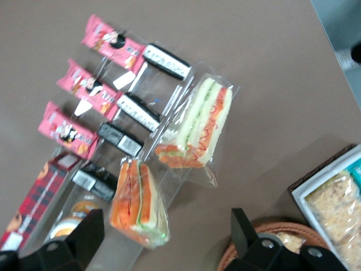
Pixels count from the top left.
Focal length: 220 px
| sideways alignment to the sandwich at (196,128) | Right: 2.5 centimetres. |
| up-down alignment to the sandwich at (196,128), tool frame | Up: 4.8 centimetres. |
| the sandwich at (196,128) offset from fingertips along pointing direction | 11.1 centimetres. |
